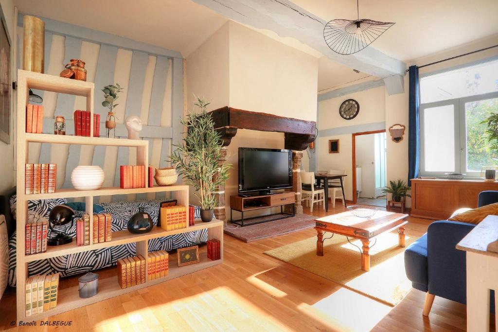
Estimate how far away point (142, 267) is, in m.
2.203
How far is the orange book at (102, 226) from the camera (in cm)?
202.1
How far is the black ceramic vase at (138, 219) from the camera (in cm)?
224.0
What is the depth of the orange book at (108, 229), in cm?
205.5
